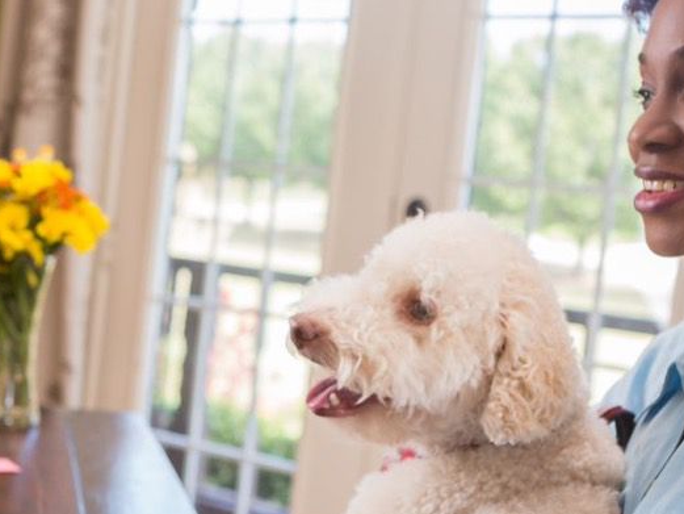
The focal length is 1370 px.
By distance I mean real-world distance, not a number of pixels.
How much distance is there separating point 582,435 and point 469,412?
0.37ft

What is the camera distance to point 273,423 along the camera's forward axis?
144 inches

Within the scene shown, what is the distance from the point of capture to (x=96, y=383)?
153 inches

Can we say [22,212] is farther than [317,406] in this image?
Yes

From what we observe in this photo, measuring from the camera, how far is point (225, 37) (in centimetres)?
377

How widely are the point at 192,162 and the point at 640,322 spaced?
137cm

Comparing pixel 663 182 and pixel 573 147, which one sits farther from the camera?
pixel 573 147

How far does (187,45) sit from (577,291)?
4.39ft

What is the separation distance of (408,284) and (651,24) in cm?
34

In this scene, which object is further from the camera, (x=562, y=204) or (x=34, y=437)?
(x=562, y=204)

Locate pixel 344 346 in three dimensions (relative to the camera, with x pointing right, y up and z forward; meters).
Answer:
(0.00, -0.09, 1.32)

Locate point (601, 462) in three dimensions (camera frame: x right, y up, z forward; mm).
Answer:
(249, -196, 1306)

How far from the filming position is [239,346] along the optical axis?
371cm

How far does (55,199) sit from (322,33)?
1.55m

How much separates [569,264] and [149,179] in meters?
1.27

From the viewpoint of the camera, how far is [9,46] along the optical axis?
386cm

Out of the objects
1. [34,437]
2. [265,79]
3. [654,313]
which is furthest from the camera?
[265,79]

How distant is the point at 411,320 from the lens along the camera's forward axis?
135 centimetres

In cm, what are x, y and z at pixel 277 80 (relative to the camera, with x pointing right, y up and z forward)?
(-17, 47, 369)

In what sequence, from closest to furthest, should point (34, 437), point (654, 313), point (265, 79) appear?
point (34, 437), point (654, 313), point (265, 79)

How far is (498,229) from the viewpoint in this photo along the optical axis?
4.64ft

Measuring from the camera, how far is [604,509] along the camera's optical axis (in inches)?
50.0

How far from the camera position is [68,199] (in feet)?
7.14
